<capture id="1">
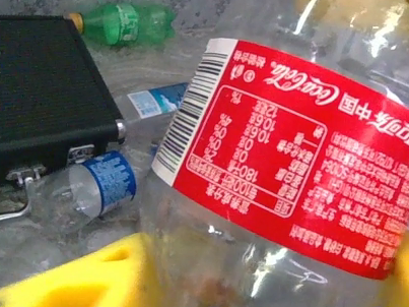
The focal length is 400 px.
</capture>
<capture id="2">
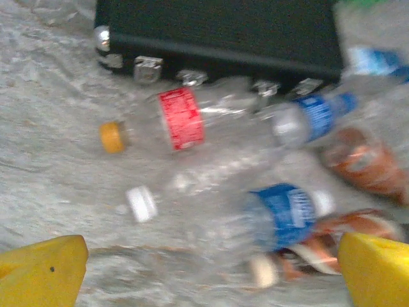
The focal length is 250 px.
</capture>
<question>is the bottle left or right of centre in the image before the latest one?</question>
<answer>right</answer>
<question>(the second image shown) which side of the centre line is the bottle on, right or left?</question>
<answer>right</answer>
